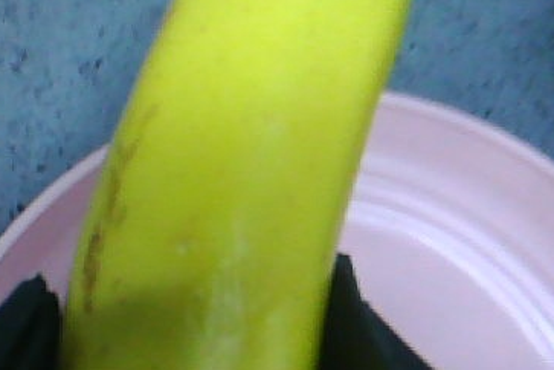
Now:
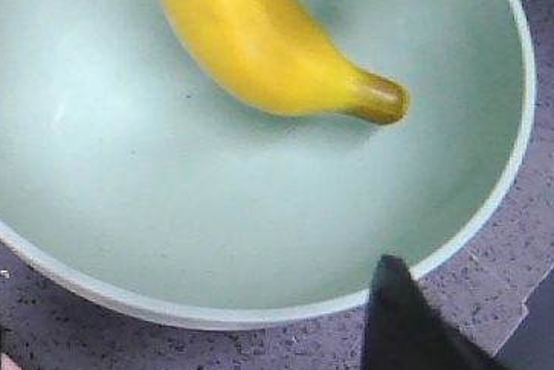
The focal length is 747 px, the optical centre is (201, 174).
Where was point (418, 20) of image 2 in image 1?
out of view
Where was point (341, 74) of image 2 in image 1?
out of view
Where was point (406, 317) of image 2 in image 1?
on the gripper
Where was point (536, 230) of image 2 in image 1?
out of view
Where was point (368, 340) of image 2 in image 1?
on the gripper
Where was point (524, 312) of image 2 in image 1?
out of view
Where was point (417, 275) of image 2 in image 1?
out of view
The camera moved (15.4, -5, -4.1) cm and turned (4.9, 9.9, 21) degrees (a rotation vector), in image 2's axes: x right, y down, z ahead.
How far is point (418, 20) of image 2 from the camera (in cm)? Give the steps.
In image 1: out of view, so can't triangulate
Estimated depth ≈ 27.5 cm
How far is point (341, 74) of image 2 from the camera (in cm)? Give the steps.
In image 1: out of view, so can't triangulate
Estimated depth ≈ 24.8 cm
